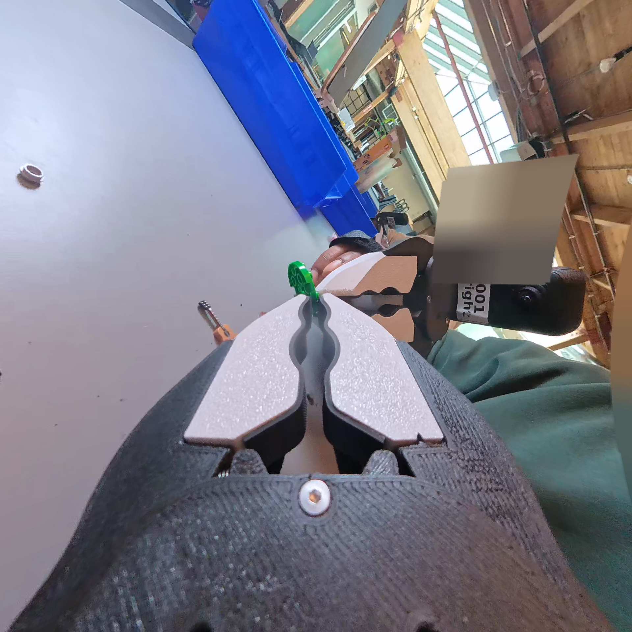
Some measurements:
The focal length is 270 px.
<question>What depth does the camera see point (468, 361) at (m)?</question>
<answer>0.380 meters.</answer>
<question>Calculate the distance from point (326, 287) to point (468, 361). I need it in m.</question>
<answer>0.324 meters.</answer>
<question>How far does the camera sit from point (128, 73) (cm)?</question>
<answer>22.6 centimeters.</answer>
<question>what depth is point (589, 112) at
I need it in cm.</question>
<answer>350.9 centimeters.</answer>
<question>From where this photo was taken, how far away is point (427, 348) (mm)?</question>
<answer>220 millimeters.</answer>
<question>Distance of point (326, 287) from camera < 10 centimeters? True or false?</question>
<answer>False.</answer>
